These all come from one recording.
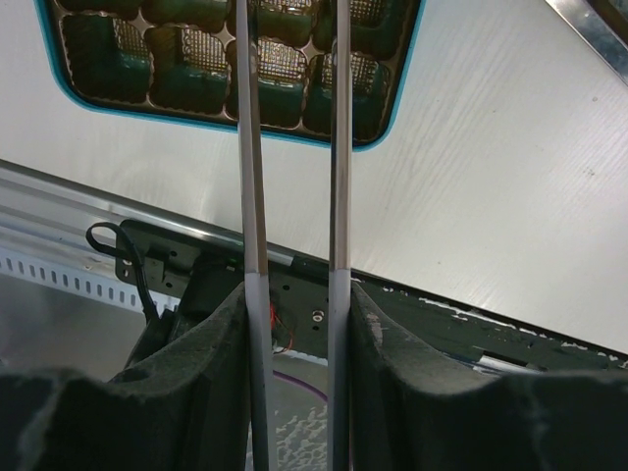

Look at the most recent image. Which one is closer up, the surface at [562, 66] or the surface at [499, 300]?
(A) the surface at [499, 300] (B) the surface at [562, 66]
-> (B)
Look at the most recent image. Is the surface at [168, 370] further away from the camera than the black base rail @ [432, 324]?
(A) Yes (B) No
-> (B)
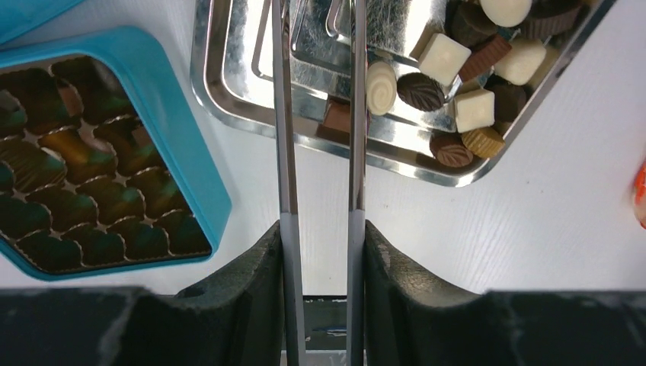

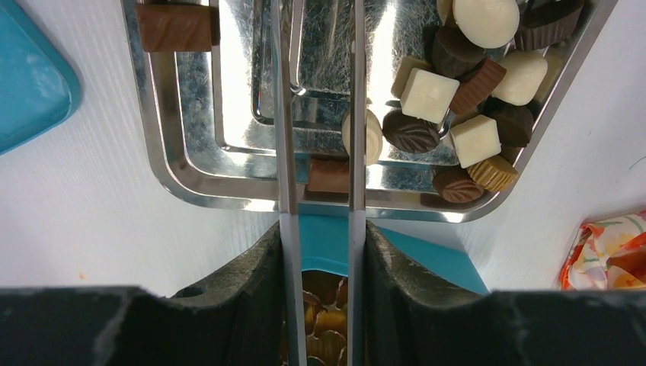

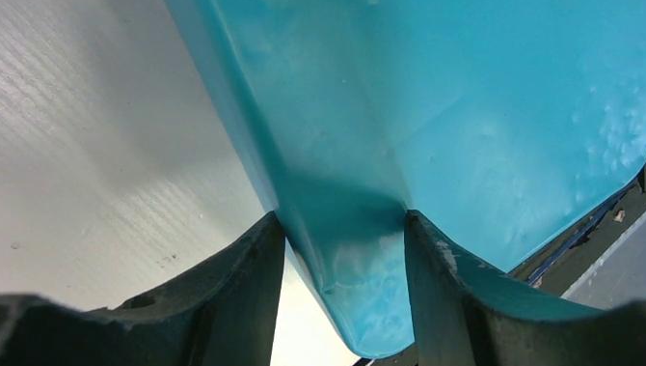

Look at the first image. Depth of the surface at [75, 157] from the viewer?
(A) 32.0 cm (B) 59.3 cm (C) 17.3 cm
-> (A)
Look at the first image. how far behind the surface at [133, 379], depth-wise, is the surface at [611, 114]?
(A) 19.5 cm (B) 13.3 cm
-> (A)
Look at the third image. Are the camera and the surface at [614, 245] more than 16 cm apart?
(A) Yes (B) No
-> (A)
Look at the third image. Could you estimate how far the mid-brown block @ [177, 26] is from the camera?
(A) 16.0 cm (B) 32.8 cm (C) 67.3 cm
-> (A)
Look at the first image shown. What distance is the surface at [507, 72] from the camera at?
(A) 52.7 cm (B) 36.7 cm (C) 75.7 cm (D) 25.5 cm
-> (D)
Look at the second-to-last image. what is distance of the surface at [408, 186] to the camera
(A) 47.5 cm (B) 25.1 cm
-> (B)
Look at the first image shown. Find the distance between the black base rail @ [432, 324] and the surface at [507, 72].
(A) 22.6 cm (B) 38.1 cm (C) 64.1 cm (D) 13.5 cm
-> (A)
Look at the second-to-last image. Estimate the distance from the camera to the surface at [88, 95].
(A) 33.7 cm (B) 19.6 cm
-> (B)
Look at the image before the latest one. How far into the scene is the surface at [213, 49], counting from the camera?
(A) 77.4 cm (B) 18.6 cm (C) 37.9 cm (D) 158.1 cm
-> (B)
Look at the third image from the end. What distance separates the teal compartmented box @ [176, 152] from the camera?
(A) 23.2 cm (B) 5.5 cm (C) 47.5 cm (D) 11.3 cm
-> (A)
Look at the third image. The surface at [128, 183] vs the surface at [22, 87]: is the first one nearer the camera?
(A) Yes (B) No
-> (B)
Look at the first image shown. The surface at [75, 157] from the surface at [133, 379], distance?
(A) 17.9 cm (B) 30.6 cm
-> (B)
